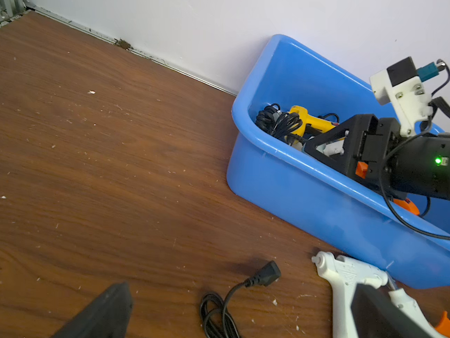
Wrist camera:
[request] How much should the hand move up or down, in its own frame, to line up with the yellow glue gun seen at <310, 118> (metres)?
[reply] Down: 0.048 metres.
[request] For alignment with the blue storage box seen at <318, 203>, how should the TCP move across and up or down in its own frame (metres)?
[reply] Right: 0.096 metres, down: 0.085 metres.
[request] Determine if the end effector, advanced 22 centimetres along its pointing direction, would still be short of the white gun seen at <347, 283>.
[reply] Nope.
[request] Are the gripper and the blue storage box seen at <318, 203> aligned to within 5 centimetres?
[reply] Nope.
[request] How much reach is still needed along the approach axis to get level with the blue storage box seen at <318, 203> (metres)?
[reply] Approx. 0.158 metres.
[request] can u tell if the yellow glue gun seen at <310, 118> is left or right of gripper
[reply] Right.
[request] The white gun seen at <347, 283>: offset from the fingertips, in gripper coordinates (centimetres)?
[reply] Right: 13.5 centimetres, down: 17.2 centimetres, forward: 12.5 centimetres.
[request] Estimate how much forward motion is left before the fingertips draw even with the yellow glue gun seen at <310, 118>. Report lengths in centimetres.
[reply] Approx. 33.4 centimetres.
